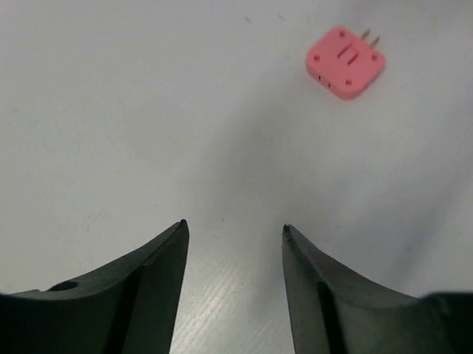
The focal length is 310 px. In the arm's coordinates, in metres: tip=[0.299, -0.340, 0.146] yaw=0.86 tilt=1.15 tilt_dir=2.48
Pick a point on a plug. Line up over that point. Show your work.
Plug: pixel (342, 61)
Spot straight below the gripper: (260, 254)
Offset right in the picture: about 0.082 m
Offset up in the picture: about 0.180 m
Picture right, in the arm's axes = (cos(yaw), sin(yaw)) = (cos(0.86), sin(0.86)) = (0.652, 0.758)
Picture up, in the arm's axes = (-sin(yaw), cos(yaw)) = (-0.758, 0.652)
Move = offset right * picture right + offset up * picture up = 0.082 * (0.652, 0.758) + 0.180 * (-0.758, 0.652) = (-0.083, 0.180) m
Target = tip + move = (0.299, -0.340) + (-0.083, 0.180) = (0.216, -0.160) m
Length of the move = sqrt((-0.083)^2 + 0.180^2) = 0.198 m
Lined up before moving (within 0.02 m)? 0.198 >= 0.02, so no
